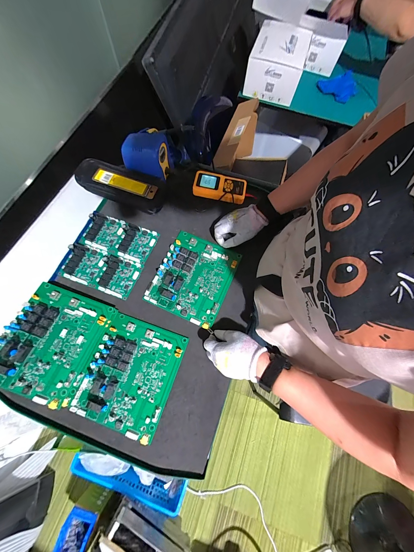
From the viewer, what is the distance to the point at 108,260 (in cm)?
50.9

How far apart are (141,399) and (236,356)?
212 mm

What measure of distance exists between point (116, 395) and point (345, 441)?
1.285ft

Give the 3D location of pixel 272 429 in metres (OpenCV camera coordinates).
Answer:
(0.355, 0.830, 1.150)

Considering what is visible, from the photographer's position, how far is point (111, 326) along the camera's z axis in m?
0.47

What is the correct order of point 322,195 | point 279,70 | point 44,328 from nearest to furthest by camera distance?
point 322,195 < point 44,328 < point 279,70

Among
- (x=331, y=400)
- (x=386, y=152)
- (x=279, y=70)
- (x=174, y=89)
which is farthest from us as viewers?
(x=174, y=89)

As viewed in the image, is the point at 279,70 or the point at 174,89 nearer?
the point at 279,70

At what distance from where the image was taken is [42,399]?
0.39m

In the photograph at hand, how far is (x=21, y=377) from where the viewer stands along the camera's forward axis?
0.40 m

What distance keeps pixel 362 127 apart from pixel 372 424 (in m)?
0.45

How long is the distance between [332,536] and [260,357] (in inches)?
53.10

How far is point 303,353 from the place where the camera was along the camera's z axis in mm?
369

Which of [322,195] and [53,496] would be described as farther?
[53,496]

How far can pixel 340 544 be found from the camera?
99.0 cm

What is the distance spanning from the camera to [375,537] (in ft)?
3.31

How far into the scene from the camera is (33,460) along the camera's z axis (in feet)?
3.15

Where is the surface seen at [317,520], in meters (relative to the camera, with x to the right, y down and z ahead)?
(0.533, 1.182, 1.029)

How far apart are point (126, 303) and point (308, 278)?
0.40 metres

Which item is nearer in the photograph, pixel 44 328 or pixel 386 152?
pixel 386 152

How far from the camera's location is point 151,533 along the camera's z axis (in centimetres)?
76.8

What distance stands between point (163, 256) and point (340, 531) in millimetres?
1548

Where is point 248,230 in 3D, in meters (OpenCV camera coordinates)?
(0.097, -0.106, 0.490)
